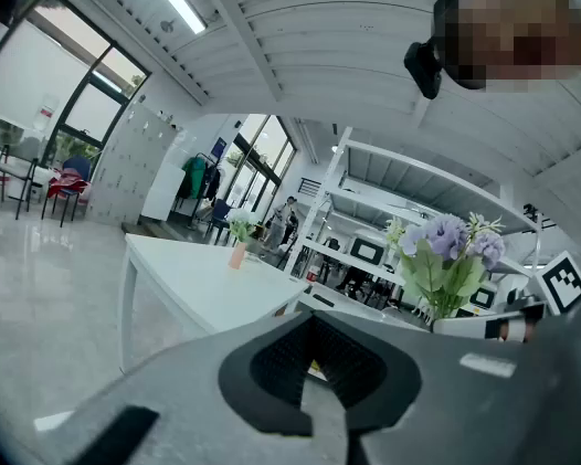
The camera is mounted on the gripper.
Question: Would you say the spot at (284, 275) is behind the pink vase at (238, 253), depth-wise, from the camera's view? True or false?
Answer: true

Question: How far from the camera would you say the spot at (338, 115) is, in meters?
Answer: approximately 1.860m

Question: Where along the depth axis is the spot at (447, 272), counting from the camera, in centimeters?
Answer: approximately 14.0cm

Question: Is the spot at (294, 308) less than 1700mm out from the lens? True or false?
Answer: true

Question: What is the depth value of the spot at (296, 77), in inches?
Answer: approximately 69.9in

